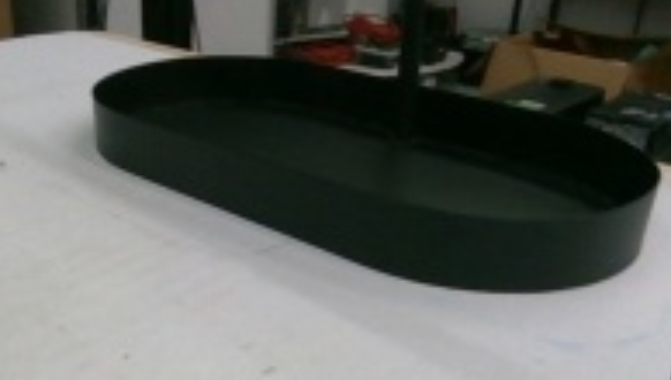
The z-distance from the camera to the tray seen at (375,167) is 40.0 cm.
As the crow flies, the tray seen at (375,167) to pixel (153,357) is 19.9 cm.
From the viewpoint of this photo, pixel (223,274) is 28.2 cm away.
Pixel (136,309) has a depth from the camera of 25.3 cm.
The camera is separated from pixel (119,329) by 24.0 cm.
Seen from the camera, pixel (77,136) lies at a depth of 41.8 cm.
